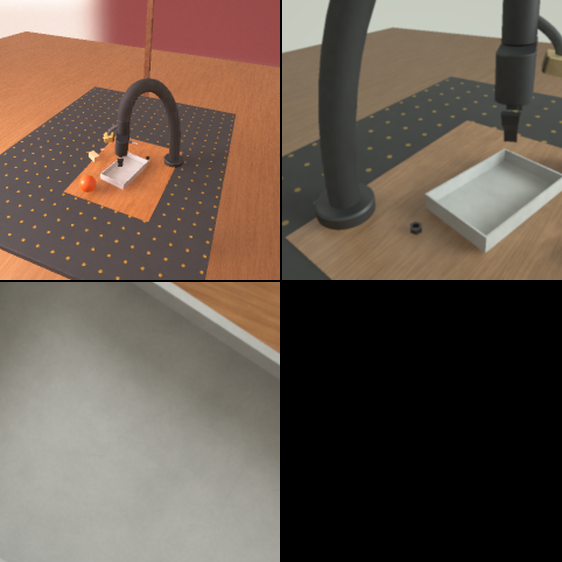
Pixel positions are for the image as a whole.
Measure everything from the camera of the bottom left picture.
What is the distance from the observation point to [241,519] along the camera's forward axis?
20.6 cm

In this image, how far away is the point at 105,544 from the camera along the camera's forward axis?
0.199 metres

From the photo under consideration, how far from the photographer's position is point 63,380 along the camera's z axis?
7.27 inches

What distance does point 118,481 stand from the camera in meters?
0.195

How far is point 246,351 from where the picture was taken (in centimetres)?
18.3

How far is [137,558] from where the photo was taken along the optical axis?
0.202m

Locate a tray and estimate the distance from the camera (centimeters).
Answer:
(153, 469), 19.7 centimeters
